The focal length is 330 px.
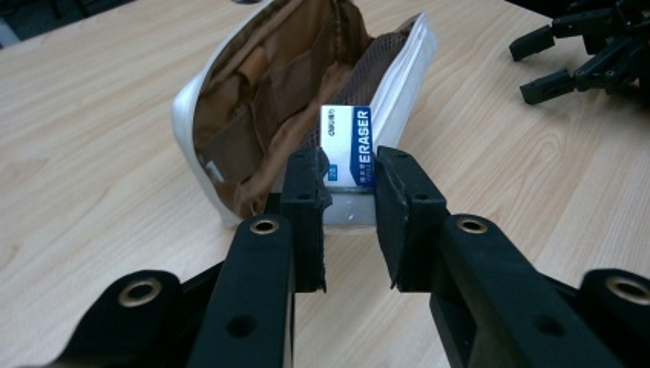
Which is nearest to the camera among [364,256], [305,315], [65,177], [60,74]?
[305,315]

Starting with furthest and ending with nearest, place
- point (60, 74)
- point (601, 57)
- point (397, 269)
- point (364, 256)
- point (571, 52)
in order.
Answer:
point (571, 52)
point (60, 74)
point (601, 57)
point (364, 256)
point (397, 269)

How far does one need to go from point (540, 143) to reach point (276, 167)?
24.2 cm

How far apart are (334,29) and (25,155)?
0.28 meters

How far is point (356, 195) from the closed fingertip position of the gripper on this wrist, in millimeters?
5

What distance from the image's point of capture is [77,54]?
34.9cm

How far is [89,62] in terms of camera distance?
34.2 centimetres

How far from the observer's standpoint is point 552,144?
12.00 inches

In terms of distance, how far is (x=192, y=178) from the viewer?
0.863 feet

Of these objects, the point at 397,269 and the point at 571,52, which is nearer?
the point at 397,269

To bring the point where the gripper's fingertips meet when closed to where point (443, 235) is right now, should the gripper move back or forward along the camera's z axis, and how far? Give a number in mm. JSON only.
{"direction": "back", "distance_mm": 34}

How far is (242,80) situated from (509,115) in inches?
10.25

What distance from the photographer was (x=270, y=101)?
25.4cm

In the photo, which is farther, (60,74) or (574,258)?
(60,74)

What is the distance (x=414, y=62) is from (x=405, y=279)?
0.18 meters

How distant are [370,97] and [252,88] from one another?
0.260 ft

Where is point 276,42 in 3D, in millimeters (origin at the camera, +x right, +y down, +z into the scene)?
(-34, -101, 235)

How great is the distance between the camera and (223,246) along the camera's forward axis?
23.3cm

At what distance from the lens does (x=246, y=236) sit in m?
0.07

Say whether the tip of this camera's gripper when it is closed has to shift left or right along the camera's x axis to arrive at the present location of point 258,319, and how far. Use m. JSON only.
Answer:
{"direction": "left", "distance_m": 0.021}

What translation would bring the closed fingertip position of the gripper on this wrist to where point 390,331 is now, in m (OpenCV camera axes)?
(0.030, 0.090, 0.094)

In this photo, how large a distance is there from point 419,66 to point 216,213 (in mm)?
181

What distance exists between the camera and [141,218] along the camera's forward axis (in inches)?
9.51

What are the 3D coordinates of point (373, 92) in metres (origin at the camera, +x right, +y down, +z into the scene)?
(0.033, -0.063, 0.227)

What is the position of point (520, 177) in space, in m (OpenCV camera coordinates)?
(0.166, -0.006, 0.281)

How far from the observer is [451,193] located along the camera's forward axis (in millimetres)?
267

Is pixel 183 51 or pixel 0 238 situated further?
pixel 183 51
